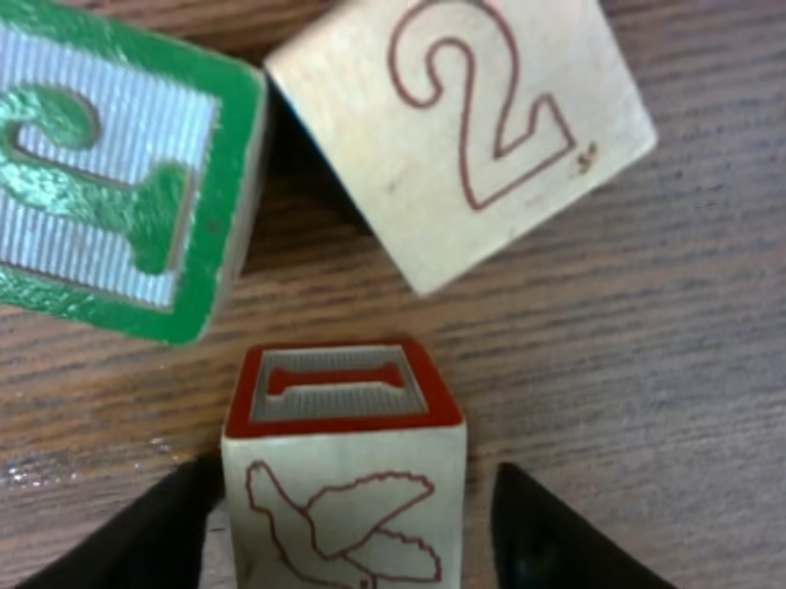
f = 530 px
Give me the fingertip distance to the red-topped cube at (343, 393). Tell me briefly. Right now, the red-topped cube at (343, 393) is 2.7 cm from the gripper tips.
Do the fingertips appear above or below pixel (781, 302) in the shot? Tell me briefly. The fingertips appear below pixel (781, 302) in the shot.
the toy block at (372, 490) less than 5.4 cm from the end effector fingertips Yes
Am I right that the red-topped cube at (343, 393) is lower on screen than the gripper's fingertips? No.
